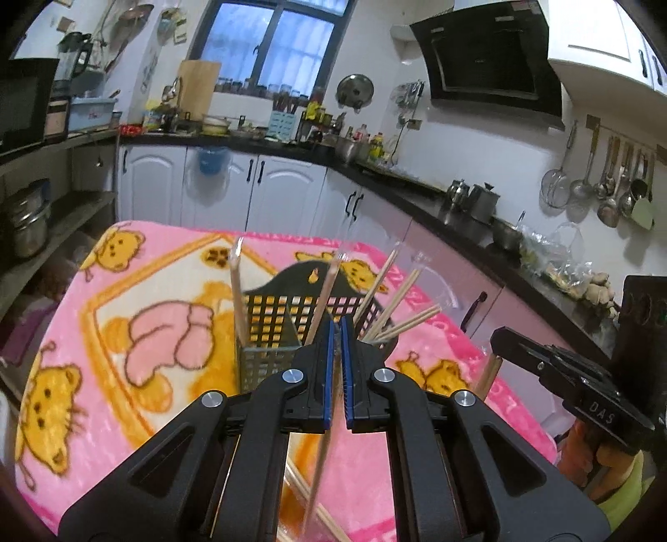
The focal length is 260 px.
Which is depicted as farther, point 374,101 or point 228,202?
point 374,101

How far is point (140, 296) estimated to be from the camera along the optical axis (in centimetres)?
34.0

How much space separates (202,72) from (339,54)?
103.4 cm

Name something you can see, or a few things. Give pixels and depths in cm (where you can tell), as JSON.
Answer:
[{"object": "dark counter", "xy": [459, 209]}, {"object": "wrapped chopstick", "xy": [319, 462]}, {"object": "dark perforated utensil holder", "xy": [270, 362], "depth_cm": 22.8}, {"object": "pink bear-print blanket", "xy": [137, 292], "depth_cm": 34.4}]

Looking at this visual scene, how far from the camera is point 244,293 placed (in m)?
0.262

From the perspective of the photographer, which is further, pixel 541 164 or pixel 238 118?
pixel 238 118

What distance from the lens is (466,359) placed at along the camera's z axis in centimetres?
42.9

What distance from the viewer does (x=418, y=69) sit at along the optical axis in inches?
58.09

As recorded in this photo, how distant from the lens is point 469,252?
56.6cm

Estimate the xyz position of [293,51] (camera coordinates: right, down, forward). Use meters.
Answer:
(-0.316, -1.695, 1.491)

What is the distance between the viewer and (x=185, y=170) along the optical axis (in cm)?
115.2

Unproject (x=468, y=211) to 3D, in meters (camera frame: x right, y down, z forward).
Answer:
(0.595, -0.237, 1.005)

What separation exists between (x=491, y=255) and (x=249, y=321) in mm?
516

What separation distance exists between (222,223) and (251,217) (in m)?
0.175

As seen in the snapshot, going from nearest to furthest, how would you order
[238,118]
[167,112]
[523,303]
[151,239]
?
[523,303], [151,239], [167,112], [238,118]

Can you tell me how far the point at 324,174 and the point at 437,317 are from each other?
114.7 centimetres

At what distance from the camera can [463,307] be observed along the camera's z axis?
58.9 centimetres

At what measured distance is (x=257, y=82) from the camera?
4.997ft
